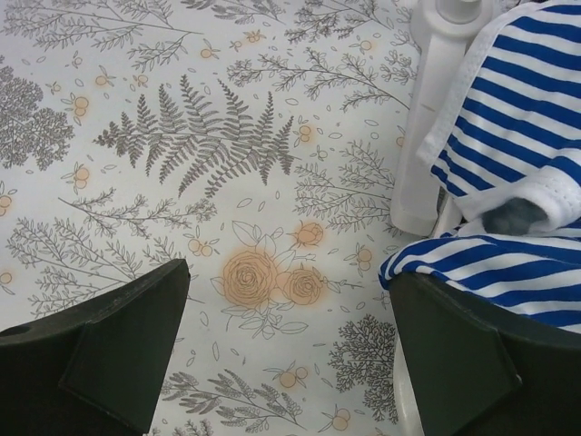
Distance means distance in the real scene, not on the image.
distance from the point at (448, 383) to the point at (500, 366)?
approx. 1.1 inches
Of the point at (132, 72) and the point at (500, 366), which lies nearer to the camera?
the point at (500, 366)
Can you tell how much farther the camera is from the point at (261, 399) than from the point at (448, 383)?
approx. 6.3 inches
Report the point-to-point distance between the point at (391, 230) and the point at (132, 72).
approx. 9.6 inches
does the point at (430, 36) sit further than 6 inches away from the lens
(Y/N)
Y
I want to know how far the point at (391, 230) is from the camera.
approx. 10.8 inches
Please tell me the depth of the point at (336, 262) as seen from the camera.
approx. 10.6 inches
